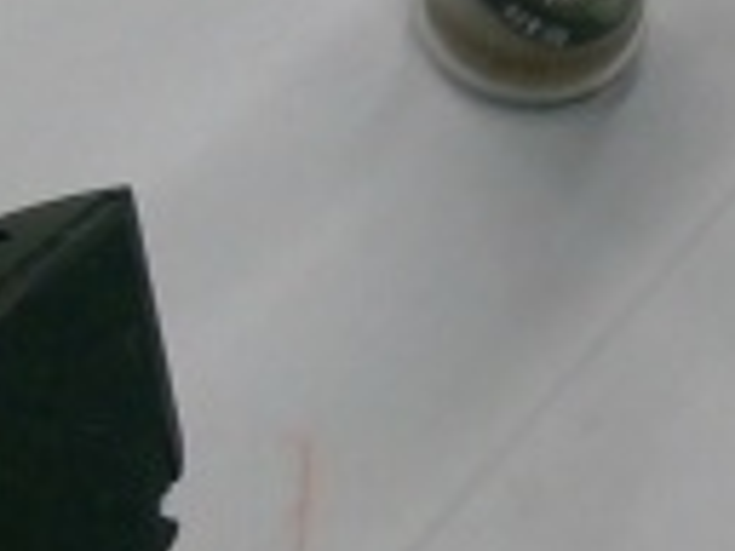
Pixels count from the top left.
**Find the distance between pixel [134, 60] and the camera.
A. 232 millimetres B. 642 millimetres C. 457 millimetres D. 326 millimetres**
A

**What's the distance from my viewpoint to pixel [278, 467]?
A. 341 millimetres B. 196 millimetres C. 1035 millimetres D. 594 millimetres**
B

**What distance separates pixel [203, 358] from the camera?
A. 205 millimetres B. 291 millimetres**
A

**Measure how far pixel [134, 60] and pixel [169, 335] are from each other.
A. 53 millimetres B. 103 millimetres**
A

**What's the depth of pixel [111, 37] in this frame?
A. 52 millimetres B. 234 millimetres C. 110 millimetres**
B

